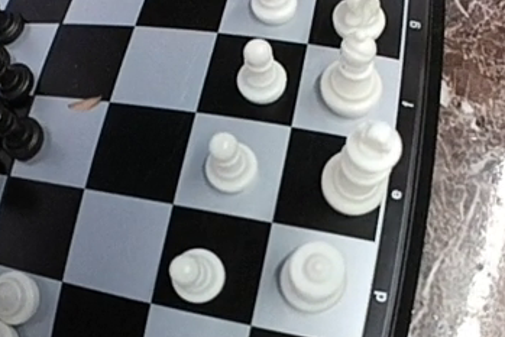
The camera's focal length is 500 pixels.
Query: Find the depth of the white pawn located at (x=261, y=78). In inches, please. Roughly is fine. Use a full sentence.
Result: Relative to the camera, the white pawn located at (x=261, y=78) sits at a depth of 6 in.
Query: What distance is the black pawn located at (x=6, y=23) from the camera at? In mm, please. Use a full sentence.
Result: The range from the camera to the black pawn located at (x=6, y=23) is 166 mm.
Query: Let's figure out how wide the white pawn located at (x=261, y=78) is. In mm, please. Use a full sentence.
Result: Side to side, the width of the white pawn located at (x=261, y=78) is about 14 mm.
